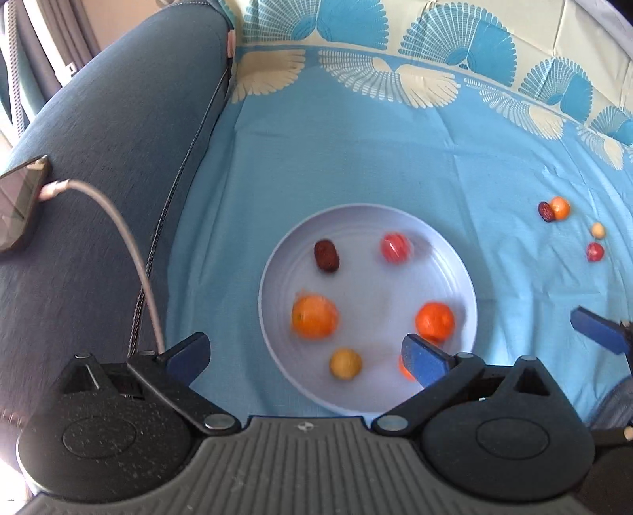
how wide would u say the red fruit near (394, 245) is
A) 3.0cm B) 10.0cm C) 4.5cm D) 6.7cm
A)
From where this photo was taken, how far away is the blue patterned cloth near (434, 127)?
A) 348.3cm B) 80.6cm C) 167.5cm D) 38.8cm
D)
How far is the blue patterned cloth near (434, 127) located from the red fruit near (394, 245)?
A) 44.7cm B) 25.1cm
B)
